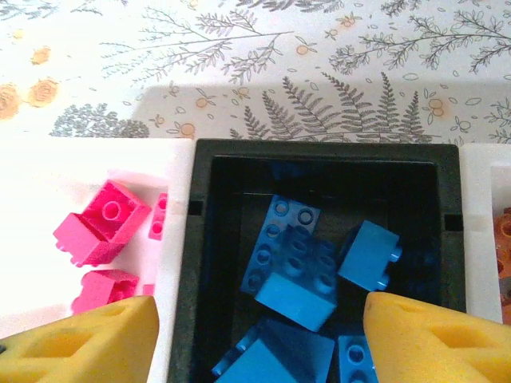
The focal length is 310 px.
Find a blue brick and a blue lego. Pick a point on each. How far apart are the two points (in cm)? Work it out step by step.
Blue brick: at (299, 289), depth ~ 14.5 cm
Blue lego: at (370, 247), depth ~ 15.8 cm
Difference across the image ~ 4.1 cm
Depth difference = 15.8 - 14.5 = 1.3 cm
Straight-line distance = sqrt(difference across the image**2 + depth difference**2) = sqrt(4.1**2 + 1.3**2) = 4.3 cm
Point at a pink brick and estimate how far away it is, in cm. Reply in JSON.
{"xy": [105, 286], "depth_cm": 19.1}
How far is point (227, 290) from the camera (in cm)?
18.1
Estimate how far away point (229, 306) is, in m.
0.186
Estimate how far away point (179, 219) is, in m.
0.146
